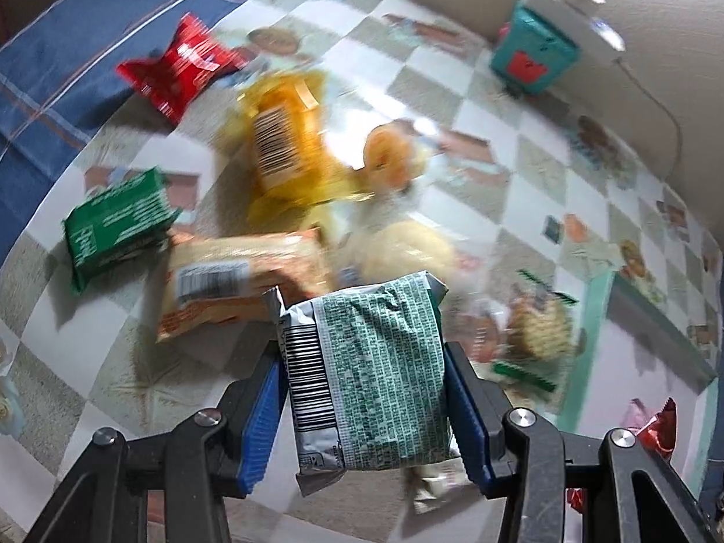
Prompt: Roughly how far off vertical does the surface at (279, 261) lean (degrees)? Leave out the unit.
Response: 79

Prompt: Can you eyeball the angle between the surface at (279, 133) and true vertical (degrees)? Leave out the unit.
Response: 65

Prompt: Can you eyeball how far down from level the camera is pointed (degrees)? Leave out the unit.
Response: 67

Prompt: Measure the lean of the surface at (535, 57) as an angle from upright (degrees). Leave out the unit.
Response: 7

